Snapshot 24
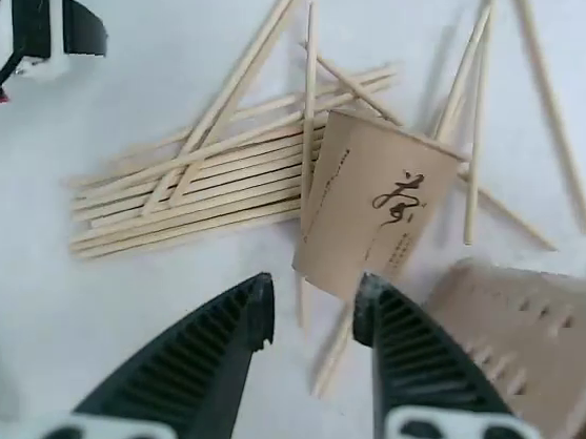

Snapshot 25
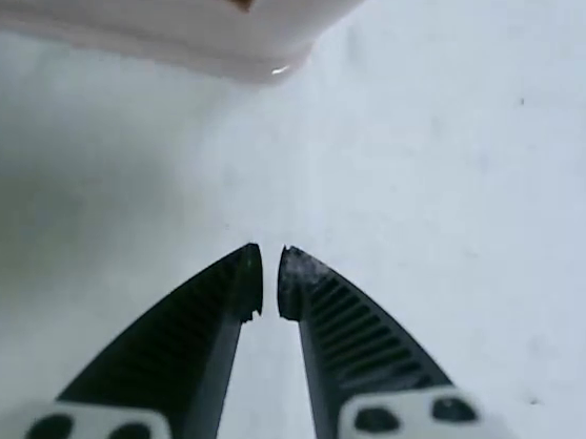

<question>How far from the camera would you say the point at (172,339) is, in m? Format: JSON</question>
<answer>{"result_m": 0.10}</answer>
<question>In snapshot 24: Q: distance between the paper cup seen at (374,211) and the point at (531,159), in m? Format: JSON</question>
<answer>{"result_m": 0.12}</answer>
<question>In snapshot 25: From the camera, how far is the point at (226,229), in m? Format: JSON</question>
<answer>{"result_m": 0.16}</answer>
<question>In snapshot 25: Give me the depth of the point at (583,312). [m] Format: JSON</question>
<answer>{"result_m": 0.20}</answer>
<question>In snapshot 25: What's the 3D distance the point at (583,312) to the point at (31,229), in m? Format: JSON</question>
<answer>{"result_m": 0.21}</answer>
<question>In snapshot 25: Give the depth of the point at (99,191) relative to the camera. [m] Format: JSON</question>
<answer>{"result_m": 0.15}</answer>
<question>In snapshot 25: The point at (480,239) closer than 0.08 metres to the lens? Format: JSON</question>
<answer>{"result": false}</answer>
